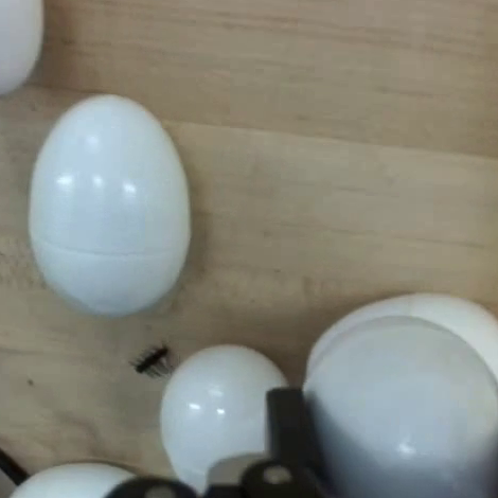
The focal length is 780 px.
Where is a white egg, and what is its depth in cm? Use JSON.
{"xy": [110, 185], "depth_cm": 20.5}
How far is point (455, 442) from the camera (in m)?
0.144
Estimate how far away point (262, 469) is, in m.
0.126
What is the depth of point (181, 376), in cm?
24.9
